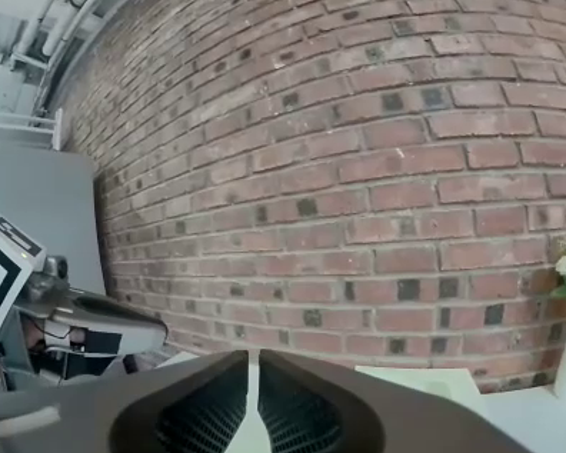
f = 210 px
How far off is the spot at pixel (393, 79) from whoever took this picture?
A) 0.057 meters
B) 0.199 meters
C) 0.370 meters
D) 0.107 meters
C
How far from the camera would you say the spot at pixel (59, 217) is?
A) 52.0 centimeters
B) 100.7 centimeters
A
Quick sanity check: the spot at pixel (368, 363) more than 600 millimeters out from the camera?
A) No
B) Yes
A
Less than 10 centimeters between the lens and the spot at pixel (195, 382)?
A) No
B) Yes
B
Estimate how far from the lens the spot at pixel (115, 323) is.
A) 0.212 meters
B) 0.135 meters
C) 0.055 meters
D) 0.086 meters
B
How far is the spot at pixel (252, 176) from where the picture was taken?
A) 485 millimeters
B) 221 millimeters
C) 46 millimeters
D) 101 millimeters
A
